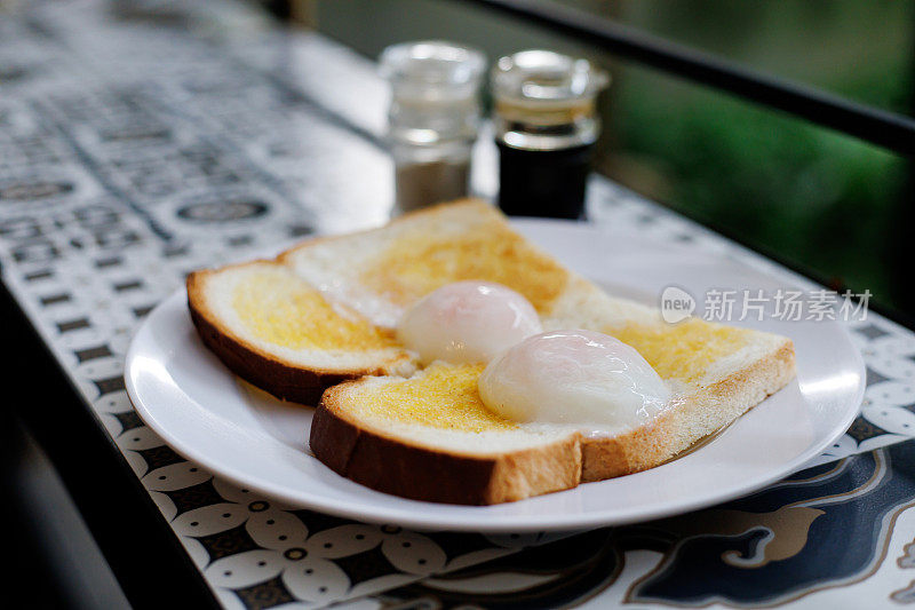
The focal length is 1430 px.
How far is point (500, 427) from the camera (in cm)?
46.6
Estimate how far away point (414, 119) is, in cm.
70.9
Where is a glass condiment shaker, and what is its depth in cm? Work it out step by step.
Pixel: (432, 119)
Opposite edges: (429, 204), (435, 41)
Apparent size = √((435 - 429)² + (204 - 41)²) = 163 px
Actual size ≈ 8.1 cm
Depth = focal length · actual size / apparent size = 1430 · 8.1 / 163 = 71.1 cm
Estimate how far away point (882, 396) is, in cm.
54.3
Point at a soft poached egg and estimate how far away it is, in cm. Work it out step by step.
Pixel: (574, 383)
Opposite edges: (480, 377), (670, 393)
Apparent size = √((670 - 480)² + (393 - 377)²) = 191 px
Actual size ≈ 6.3 cm
Depth = focal length · actual size / apparent size = 1430 · 6.3 / 191 = 47.2 cm
